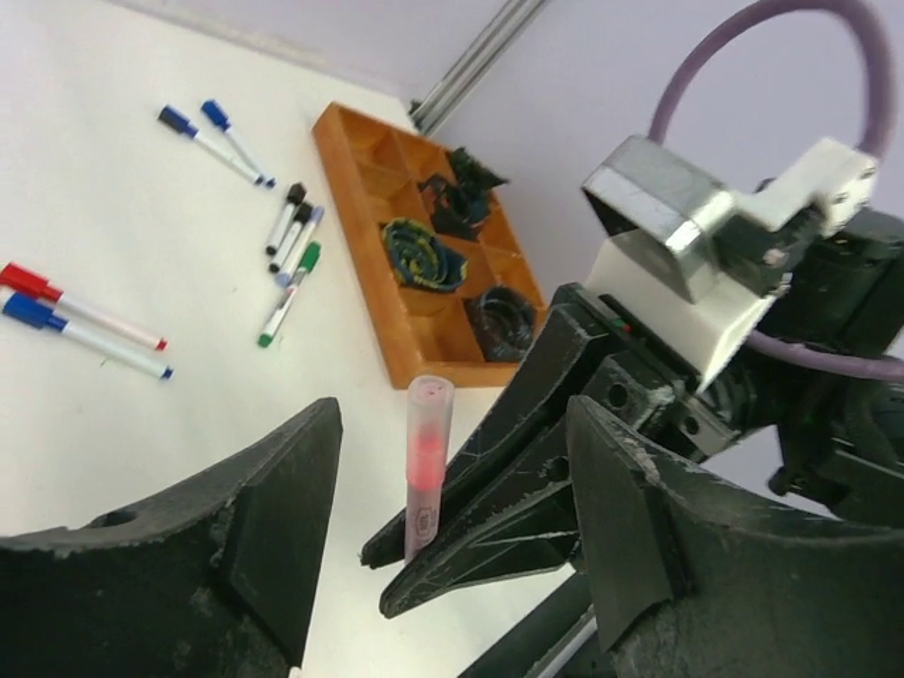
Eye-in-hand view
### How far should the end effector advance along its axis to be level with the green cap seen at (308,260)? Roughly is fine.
That'd be 0.32m.

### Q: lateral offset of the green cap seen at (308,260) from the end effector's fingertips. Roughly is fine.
I'd say 0.14m left.

